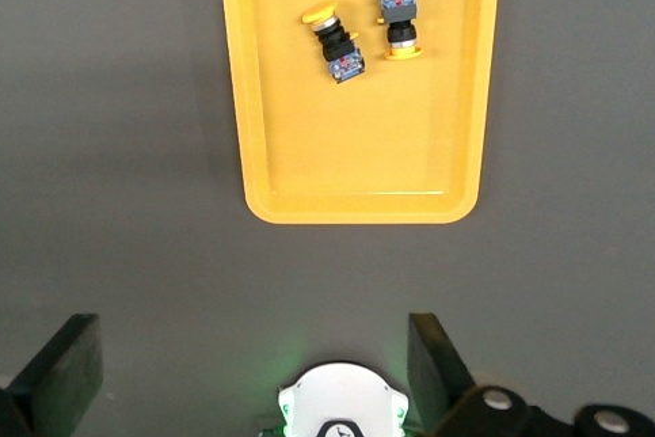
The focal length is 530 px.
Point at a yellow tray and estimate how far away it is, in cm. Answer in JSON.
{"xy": [381, 145], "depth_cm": 60.7}
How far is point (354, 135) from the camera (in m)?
0.60
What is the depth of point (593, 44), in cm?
53.6
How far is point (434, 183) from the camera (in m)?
0.62
